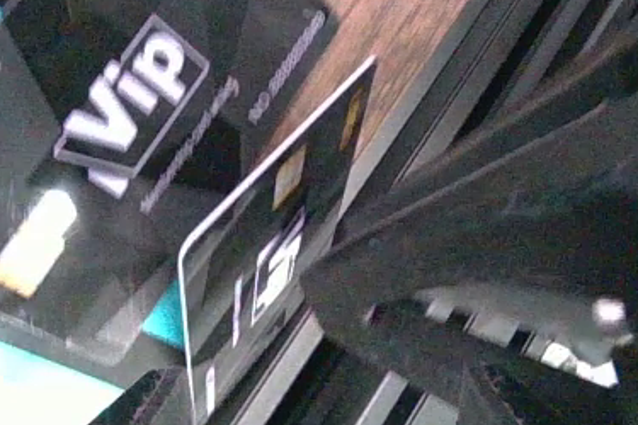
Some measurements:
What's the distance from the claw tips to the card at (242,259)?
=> The gap from the gripper tips to the card at (242,259) is around 5.3 centimeters.
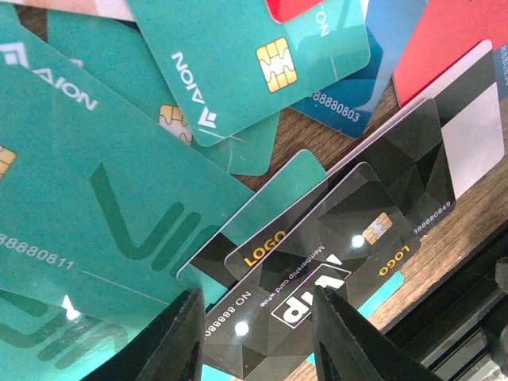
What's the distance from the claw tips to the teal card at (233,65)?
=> The gap from the gripper tips to the teal card at (233,65) is around 6.9 centimeters.
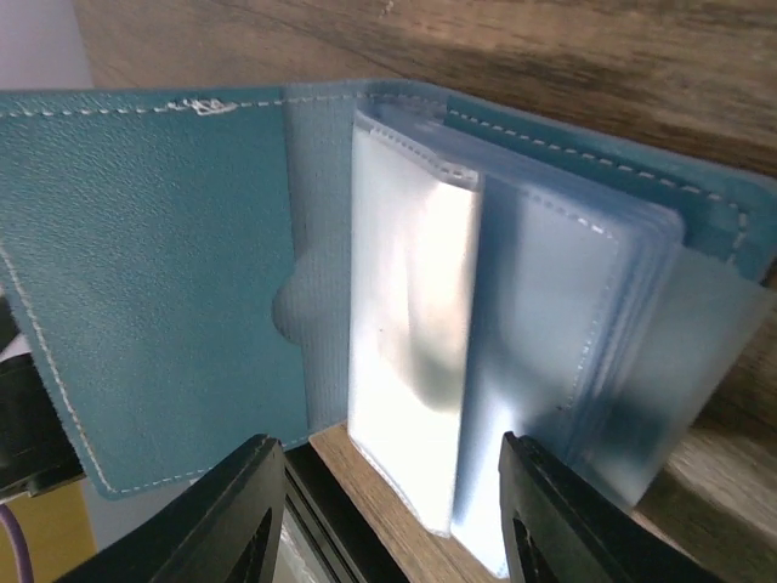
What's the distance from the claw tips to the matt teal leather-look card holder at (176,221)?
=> The gap from the gripper tips to the matt teal leather-look card holder at (176,221) is around 6.6 centimeters.
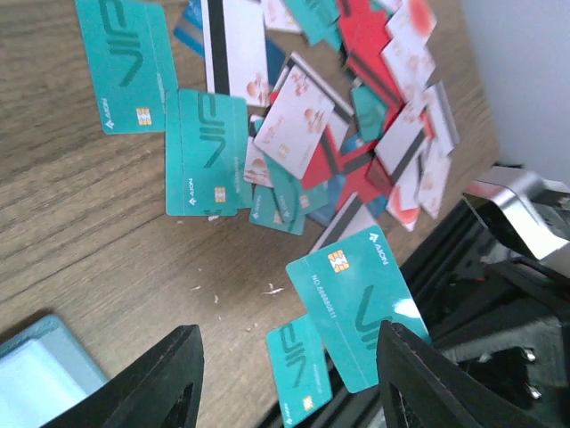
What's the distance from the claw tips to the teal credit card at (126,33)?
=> The gap from the gripper tips to the teal credit card at (126,33) is around 22.7 centimeters.
